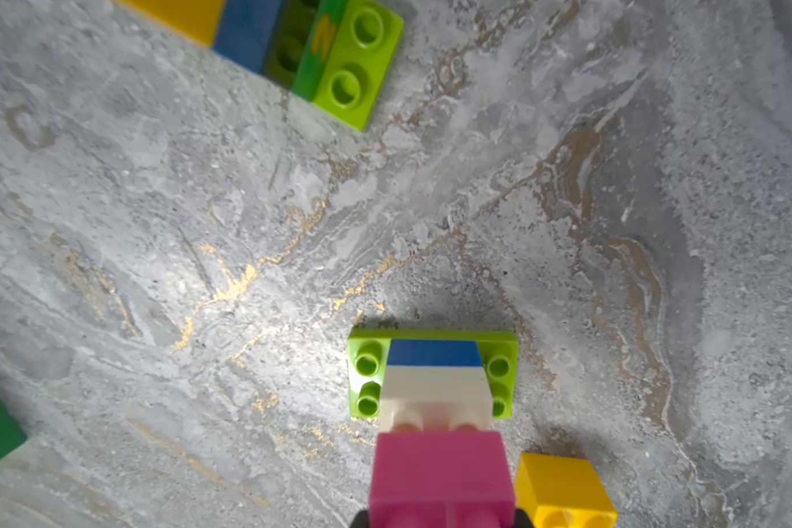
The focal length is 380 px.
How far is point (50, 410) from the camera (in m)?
0.155
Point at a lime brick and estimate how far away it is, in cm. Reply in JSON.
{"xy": [367, 341], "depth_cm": 14.2}
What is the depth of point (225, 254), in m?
0.138
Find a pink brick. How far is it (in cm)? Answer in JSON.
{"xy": [440, 487], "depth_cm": 8.4}
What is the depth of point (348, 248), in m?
0.139
